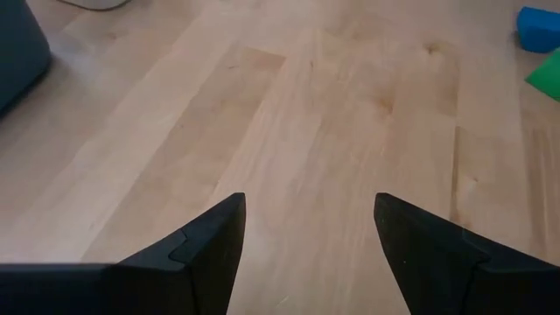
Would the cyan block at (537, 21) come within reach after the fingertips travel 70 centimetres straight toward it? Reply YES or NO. YES
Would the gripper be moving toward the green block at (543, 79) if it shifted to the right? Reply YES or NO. YES
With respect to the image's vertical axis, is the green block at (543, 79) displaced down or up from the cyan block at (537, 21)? down
